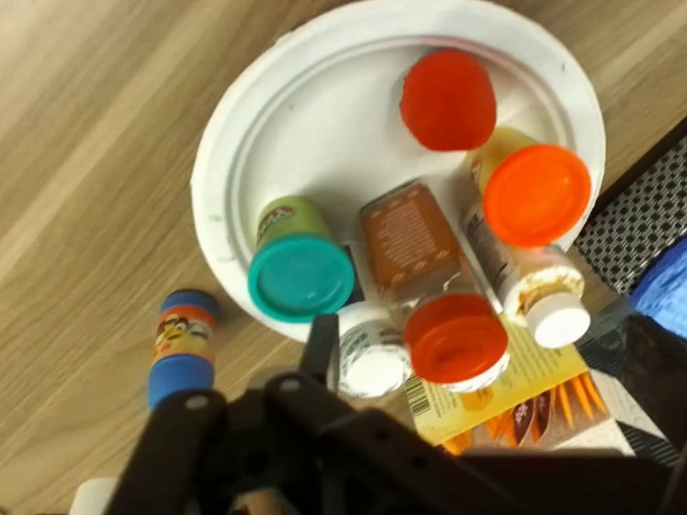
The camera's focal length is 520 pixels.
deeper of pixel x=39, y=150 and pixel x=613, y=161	Pixel x=613, y=161
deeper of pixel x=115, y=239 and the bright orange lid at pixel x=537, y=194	Pixel x=115, y=239
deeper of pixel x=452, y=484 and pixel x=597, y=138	Pixel x=597, y=138
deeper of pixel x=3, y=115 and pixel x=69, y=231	Pixel x=69, y=231
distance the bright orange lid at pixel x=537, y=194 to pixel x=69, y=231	235 mm
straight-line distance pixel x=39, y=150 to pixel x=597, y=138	273 mm
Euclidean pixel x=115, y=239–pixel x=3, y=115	76 mm
